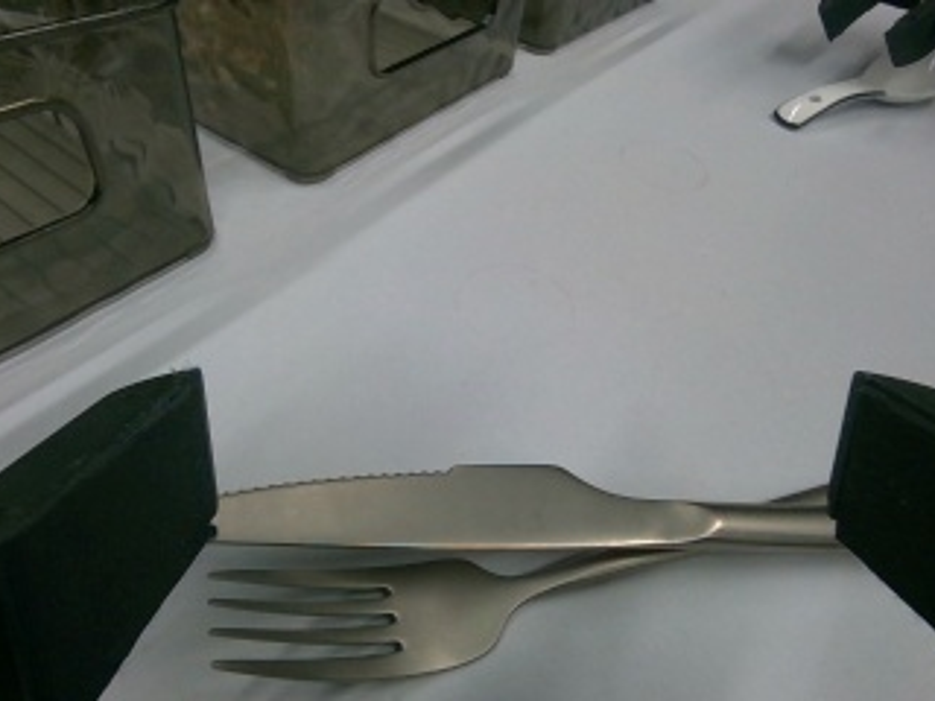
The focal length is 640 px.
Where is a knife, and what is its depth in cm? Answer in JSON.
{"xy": [474, 506], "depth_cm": 14.0}
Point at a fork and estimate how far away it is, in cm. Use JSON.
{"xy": [392, 606], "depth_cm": 13.9}
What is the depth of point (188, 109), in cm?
17.6
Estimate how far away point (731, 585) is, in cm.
15.4
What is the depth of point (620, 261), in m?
0.232
